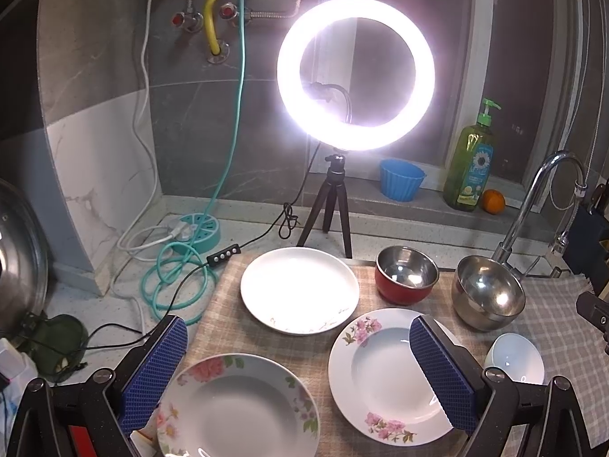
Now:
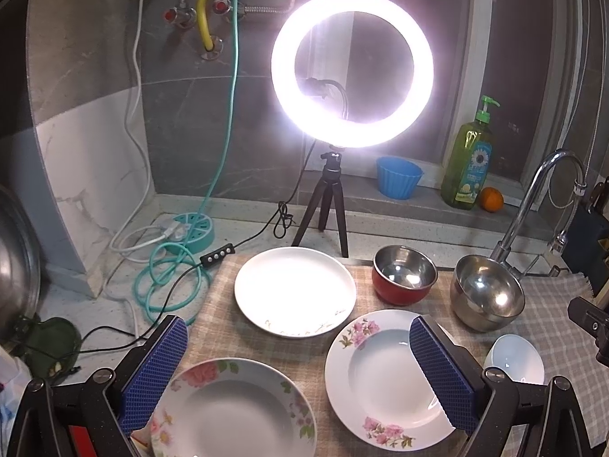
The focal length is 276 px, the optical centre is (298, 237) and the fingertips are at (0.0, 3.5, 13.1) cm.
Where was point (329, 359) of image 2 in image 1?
[332, 356]
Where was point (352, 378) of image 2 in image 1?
[355, 375]
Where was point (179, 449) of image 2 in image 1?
[184, 442]
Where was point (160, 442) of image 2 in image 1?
[166, 435]
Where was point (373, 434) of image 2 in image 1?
[375, 429]
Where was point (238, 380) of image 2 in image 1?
[243, 375]
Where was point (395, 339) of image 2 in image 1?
[397, 337]
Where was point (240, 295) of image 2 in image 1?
[245, 293]
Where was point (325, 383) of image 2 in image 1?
[329, 379]
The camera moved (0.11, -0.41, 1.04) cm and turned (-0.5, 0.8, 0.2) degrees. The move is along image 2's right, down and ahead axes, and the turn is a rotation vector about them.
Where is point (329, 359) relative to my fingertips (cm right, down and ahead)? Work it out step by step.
Match in image 1: (332, 356)
Lens distortion: small
Without the rotation = (332, 356) rotated by (0.5, -0.8, -0.2) degrees = (328, 353)
Shift in y = 353 − 359 = -6 px, too small to triangulate
Estimated depth ≈ 29.6 cm
Right of the camera ≈ 3.5 cm
Down from the camera ≈ 14.0 cm
From the fingertips = (right, down, depth) − fingertips = (3.5, 14.0, 29.6) − (0.0, 3.5, 13.1) = (3.5, 10.5, 16.5) cm
If I closed now, would that point be between the fingertips? no
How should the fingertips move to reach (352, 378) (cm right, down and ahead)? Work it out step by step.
Match in image 1: (355, 375)
Lens distortion: too large to triangulate
Estimated depth ≈ 28.8 cm
Right of the camera ≈ 6.2 cm
Down from the camera ≈ 16.4 cm
From the fingertips = (right, down, depth) − fingertips = (6.2, 16.4, 28.8) − (0.0, 3.5, 13.1) = (6.2, 12.9, 15.7) cm
If I closed now, would that point be between the fingertips? no
